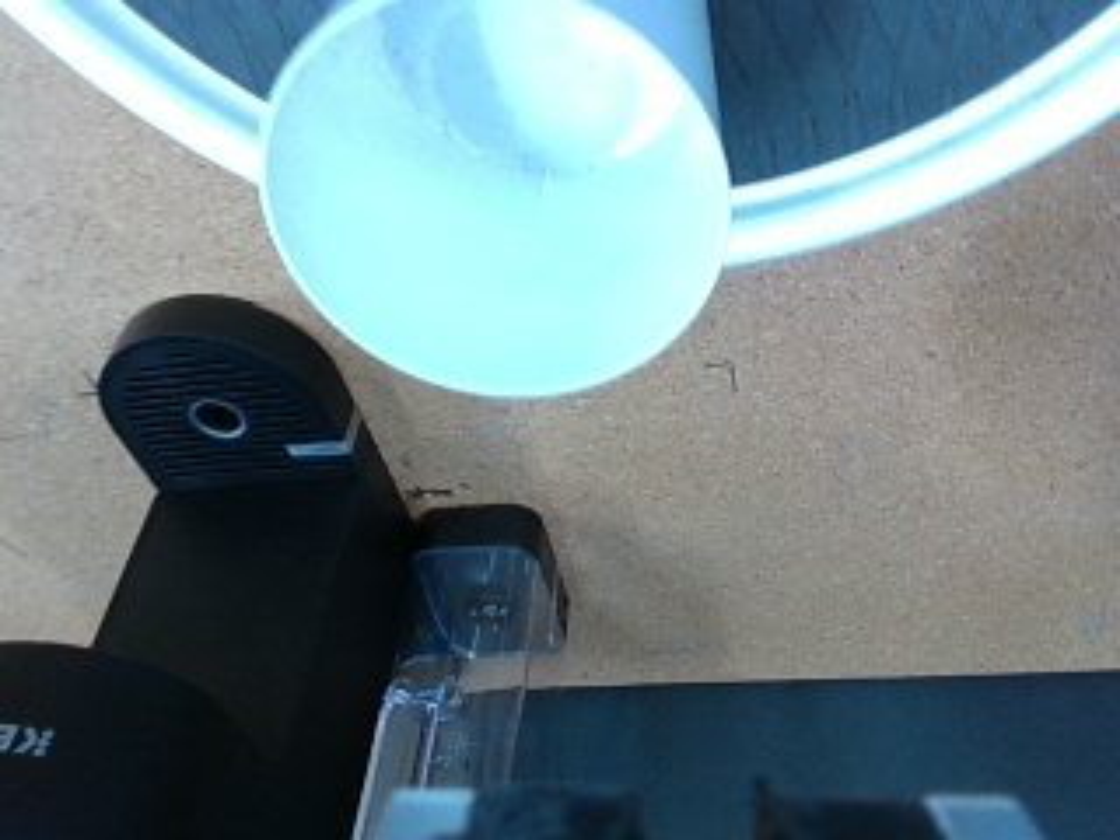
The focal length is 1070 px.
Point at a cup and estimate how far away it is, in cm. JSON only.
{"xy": [495, 183], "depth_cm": 22.8}
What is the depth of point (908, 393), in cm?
54.2
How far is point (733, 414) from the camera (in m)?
0.562
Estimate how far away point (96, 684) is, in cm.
38.8
